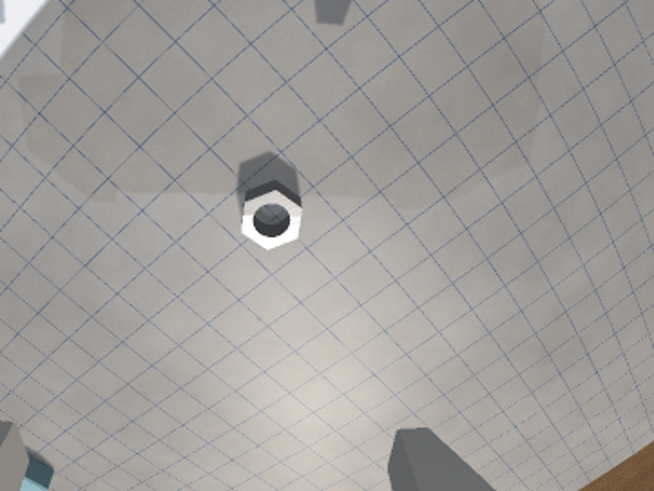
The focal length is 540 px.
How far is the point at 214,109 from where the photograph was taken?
169 millimetres

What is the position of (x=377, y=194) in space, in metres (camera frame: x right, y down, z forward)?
(0.018, -0.018, 0.190)

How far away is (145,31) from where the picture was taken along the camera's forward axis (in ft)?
0.505

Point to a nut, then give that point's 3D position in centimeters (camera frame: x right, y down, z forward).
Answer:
(270, 231), at (-1.9, -0.5, 18.6)

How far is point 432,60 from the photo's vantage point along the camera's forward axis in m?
0.169

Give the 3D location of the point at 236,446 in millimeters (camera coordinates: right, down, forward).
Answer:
(-42, 97, 242)

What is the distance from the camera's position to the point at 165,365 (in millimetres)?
215

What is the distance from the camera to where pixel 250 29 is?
15.8 centimetres

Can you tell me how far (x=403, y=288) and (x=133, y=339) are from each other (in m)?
0.111

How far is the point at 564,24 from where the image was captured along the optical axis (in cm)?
16.7

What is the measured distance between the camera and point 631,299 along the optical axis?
0.227 metres

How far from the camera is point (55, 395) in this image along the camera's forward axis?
0.218 metres
